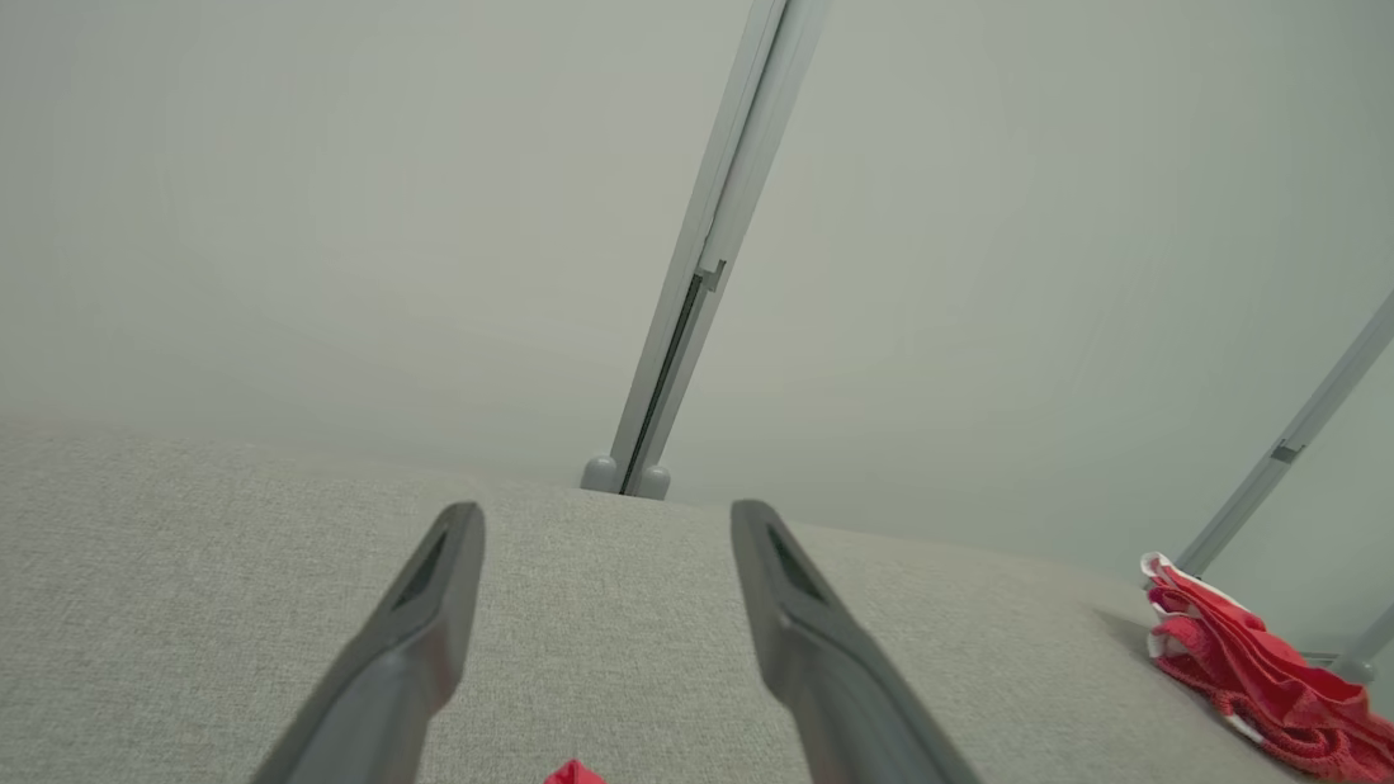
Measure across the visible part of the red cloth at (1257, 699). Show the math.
Real size ≈ 6.3 cm
Opposite edges: (1238, 729), (1292, 647)
Apparent size = √((1292 - 1238)² + (729 - 647)²) = 98 px
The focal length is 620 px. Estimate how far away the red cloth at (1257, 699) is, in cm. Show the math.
Distance from the camera = focal length · real size / apparent size = 620 · 6.3 / 98 = 39.9 cm
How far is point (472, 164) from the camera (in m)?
0.594
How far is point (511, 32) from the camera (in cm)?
54.5
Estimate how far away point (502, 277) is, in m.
0.653
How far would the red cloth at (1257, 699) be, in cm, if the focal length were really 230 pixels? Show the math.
Distance from the camera = focal length · real size / apparent size = 230 · 6.3 / 98 = 14.8 cm
